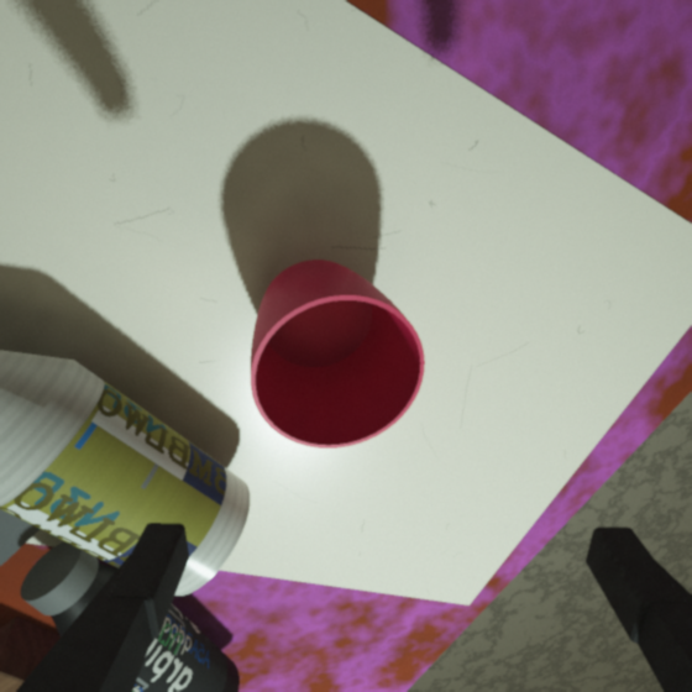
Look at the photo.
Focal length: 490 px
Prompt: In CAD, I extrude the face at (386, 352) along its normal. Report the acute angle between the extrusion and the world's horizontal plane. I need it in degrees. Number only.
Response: 7

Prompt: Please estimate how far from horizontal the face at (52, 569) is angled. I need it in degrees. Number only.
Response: 90

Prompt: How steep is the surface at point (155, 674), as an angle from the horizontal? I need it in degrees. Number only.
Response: 27

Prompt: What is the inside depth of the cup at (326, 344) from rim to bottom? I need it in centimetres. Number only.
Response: 5.0

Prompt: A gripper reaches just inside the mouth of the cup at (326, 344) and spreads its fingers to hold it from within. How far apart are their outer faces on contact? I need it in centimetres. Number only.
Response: 5.8

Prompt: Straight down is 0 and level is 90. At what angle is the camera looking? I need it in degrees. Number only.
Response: 30

